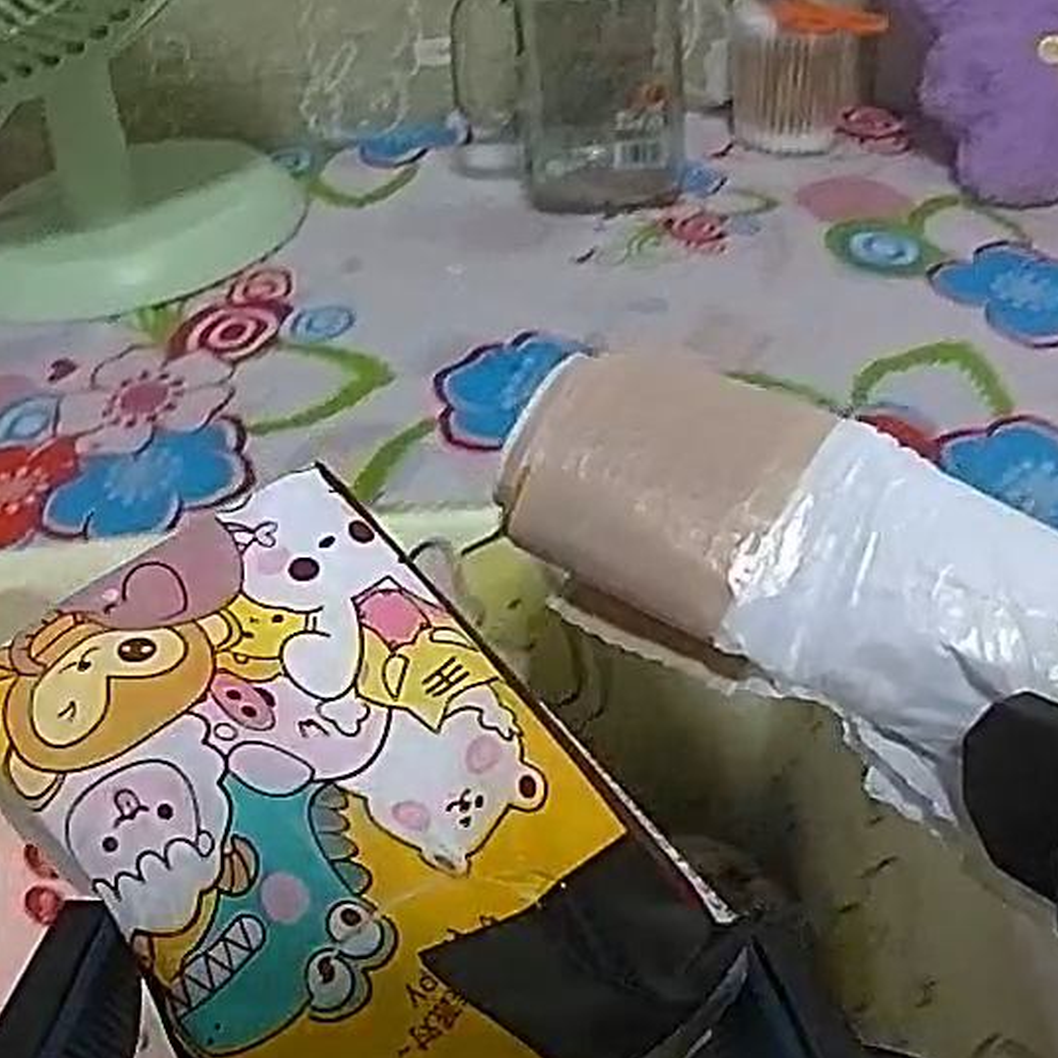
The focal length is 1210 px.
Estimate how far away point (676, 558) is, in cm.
12.9
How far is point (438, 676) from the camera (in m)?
0.119
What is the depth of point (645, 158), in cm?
50.6
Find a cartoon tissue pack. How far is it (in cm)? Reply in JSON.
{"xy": [420, 950], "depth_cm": 9.9}
